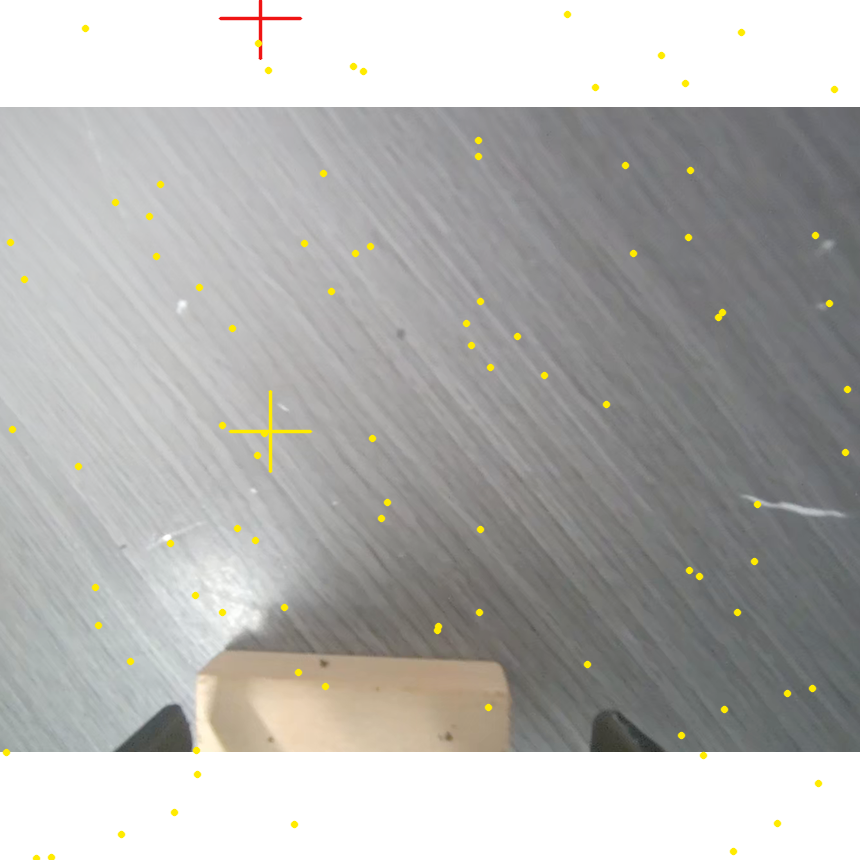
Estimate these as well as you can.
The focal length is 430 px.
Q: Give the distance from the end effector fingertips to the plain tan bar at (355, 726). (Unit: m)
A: 0.011 meters away.
